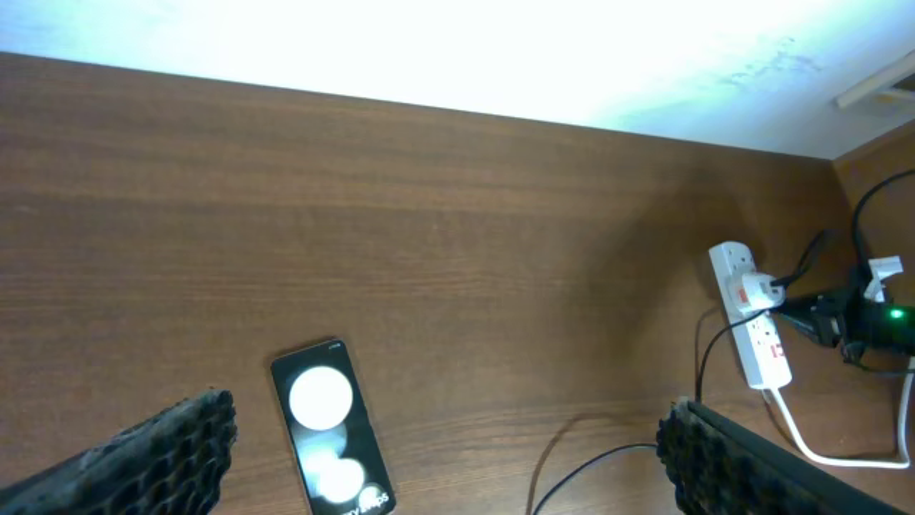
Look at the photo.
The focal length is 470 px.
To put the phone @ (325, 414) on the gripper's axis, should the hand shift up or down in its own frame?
Down
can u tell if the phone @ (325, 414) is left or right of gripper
Left
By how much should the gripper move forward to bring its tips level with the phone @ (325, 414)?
Roughly 9.8 inches
